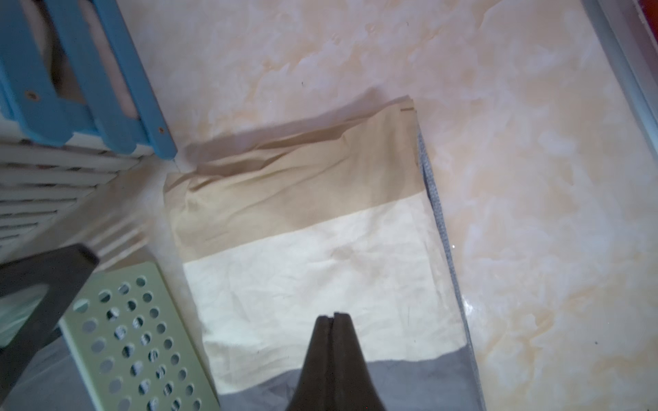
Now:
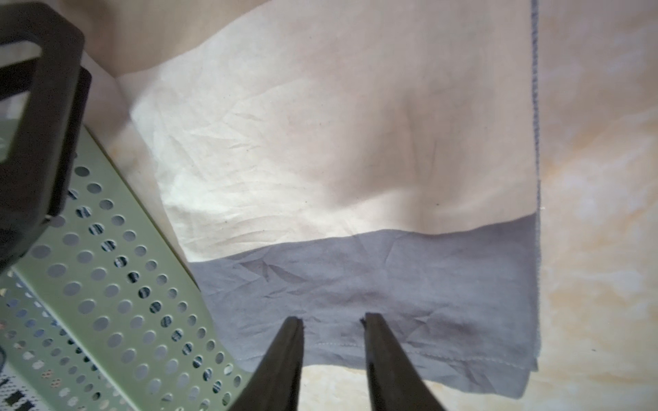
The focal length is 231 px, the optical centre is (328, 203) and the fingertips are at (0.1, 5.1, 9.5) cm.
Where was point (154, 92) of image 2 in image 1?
[227, 265]
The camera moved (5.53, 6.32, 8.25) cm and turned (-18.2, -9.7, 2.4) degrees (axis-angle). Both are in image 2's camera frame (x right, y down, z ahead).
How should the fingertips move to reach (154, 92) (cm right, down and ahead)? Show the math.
Same point in image 1: (227, 265)
Lens distortion: small
Without the rotation = (227, 265) rotated by (18.2, 9.7, -2.4) degrees = (274, 192)
Parallax in x = 274 - 154 = 120 px
Pixels from centre = 274 - 328 = -54 px
Depth = (focal length · move right - pixels from centre · move ahead) / parallax = (231 · 5.53 - (-54) · 8.25) / 120 = (1277.43 - (-445.5)) / 120 = 1722.93 / 120 = 14.4 cm
Right of the camera ≈ -10.9 cm
Down from the camera ≈ -6.5 cm
From the fingertips = (right, down, depth) - fingertips = (-10.9, -6.5, 14.4) - (0.1, 5.1, 9.5) = (-11.0, -11.6, 4.9) cm
If I closed now, would that point be between the fingertips? no
